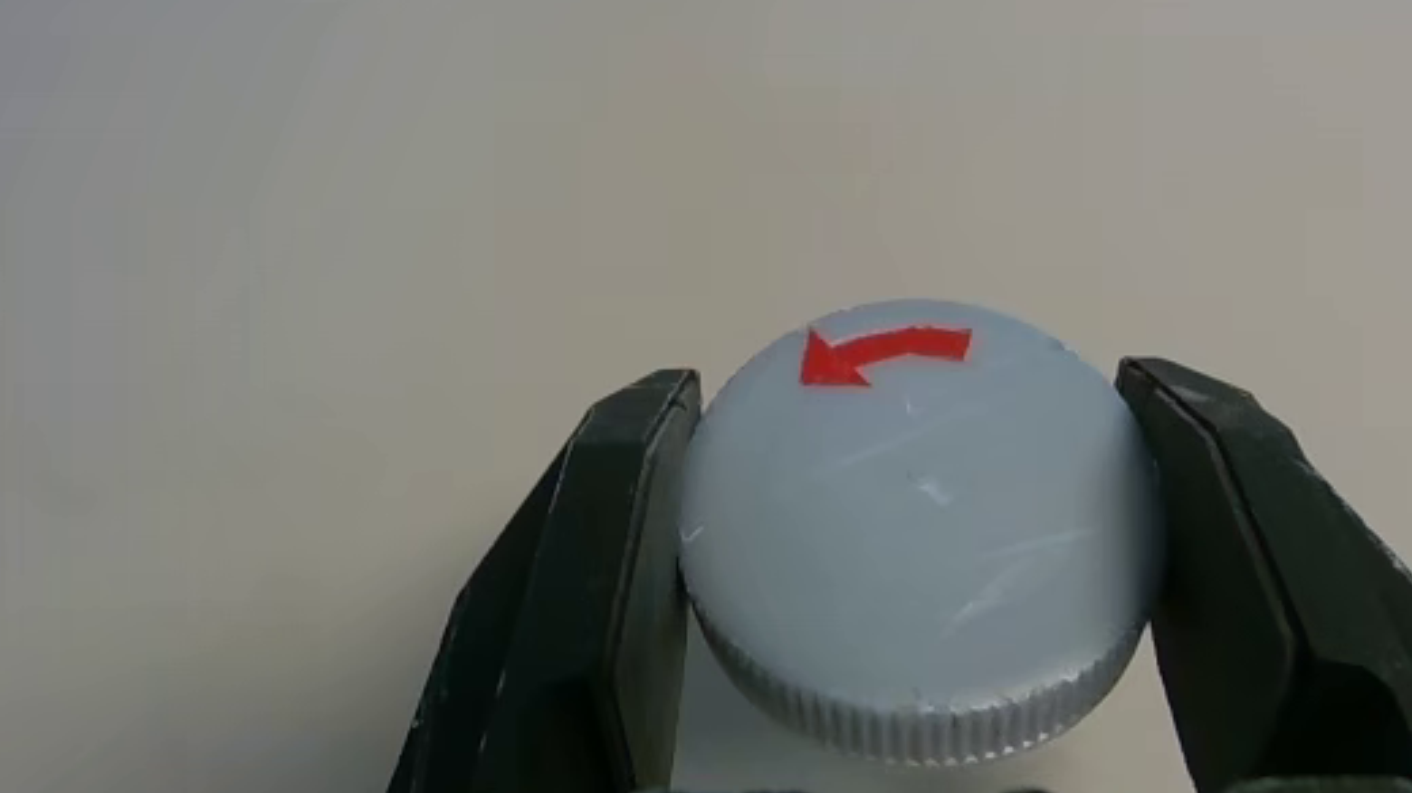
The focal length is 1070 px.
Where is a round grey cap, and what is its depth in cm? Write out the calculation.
Location: (924, 544)
Edge pixels: (684, 509), (1157, 554)
Span in pixels = √((1157 - 684)² + (554 - 509)²) = 475 px
Actual span ≈ 4.6 cm
Distance = focal length · actual span / span in pixels = 1070 · 4.6 / 475 = 10.4 cm
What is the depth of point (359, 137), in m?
0.234
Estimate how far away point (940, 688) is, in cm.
9.4
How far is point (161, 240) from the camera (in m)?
0.224
